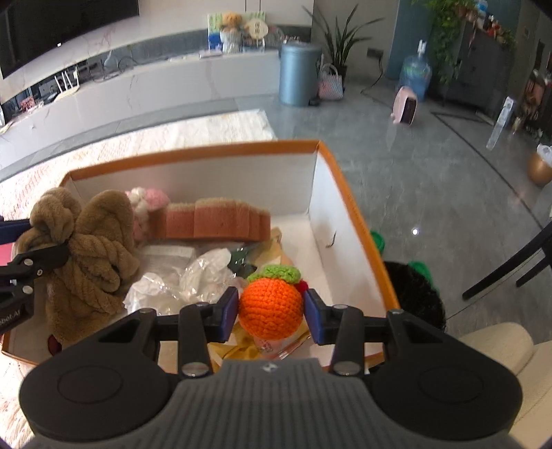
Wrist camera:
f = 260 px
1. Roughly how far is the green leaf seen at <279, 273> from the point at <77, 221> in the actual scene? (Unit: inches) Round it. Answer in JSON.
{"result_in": 6}
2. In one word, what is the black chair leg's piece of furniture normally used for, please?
Sitting
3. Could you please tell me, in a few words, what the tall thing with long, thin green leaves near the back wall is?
A potted plant.
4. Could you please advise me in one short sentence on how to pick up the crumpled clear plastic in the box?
Pinch a raised fold gently and lift it slowly so it doesn't tear or snag.
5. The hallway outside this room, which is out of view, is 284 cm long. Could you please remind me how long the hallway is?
284 cm
